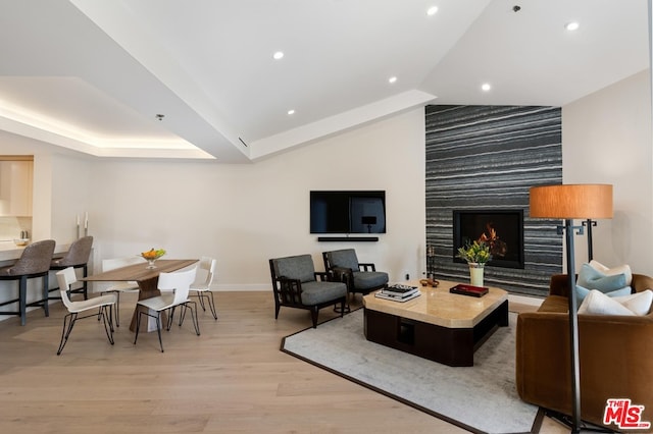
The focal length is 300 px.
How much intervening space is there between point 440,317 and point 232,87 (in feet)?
10.6

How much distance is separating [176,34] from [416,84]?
3591 millimetres

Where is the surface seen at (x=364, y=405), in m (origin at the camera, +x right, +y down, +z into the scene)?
(0.28, 1.38, 2.20)

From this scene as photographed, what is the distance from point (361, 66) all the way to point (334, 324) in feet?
10.7

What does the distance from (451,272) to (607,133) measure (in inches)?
115

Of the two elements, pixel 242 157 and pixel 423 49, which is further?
pixel 242 157

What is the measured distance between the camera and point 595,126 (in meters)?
4.16

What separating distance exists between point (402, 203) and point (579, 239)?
263cm

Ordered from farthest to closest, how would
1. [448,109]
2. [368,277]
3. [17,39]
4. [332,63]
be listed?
[448,109] > [368,277] > [332,63] > [17,39]

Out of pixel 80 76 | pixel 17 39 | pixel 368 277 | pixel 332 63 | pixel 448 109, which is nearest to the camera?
pixel 17 39

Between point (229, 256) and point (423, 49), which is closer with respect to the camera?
point (423, 49)

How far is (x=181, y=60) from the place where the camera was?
270 cm

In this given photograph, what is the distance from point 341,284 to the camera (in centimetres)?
415

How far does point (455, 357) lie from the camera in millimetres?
2748

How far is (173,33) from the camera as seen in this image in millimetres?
2320

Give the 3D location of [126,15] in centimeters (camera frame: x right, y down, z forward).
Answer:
(-134, -134, 200)

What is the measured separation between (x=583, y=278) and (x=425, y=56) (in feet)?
10.2

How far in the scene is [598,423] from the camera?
1940mm

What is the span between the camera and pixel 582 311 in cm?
213

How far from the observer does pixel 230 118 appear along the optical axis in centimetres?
410

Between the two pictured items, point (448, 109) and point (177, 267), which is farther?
point (448, 109)

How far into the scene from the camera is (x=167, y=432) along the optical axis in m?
1.94

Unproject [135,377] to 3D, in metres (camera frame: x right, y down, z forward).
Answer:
(-1.65, 1.39, 2.60)
